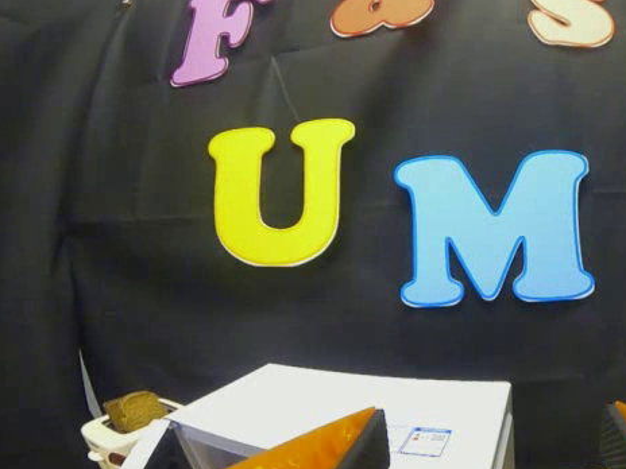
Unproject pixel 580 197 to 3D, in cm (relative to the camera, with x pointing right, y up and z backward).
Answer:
(45.1, 7.5, -62.5)

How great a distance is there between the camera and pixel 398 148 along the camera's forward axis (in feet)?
2.487

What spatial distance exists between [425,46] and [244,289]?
2.090ft

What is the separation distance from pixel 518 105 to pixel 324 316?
0.566m

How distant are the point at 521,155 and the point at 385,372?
51.4 cm

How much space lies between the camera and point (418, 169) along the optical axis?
73.9cm

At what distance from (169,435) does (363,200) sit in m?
0.550

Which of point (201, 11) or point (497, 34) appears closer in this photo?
point (497, 34)

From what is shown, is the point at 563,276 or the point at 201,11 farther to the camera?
the point at 201,11

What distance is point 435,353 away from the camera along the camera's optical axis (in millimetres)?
721

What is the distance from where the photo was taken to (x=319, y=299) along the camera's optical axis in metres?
0.799

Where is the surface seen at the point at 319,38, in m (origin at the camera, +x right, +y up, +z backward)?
(-0.023, 0.457, -0.828)

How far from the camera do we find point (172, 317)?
0.921 m

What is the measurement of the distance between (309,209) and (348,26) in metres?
0.435

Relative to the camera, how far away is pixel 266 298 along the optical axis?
32.87 inches

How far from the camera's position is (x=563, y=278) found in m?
0.633

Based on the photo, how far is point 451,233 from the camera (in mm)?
714

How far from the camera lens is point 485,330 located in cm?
68.7

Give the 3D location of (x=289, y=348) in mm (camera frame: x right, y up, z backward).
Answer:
(-58, -245, -819)

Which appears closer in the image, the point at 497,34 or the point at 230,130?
the point at 497,34

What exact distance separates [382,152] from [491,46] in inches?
12.45
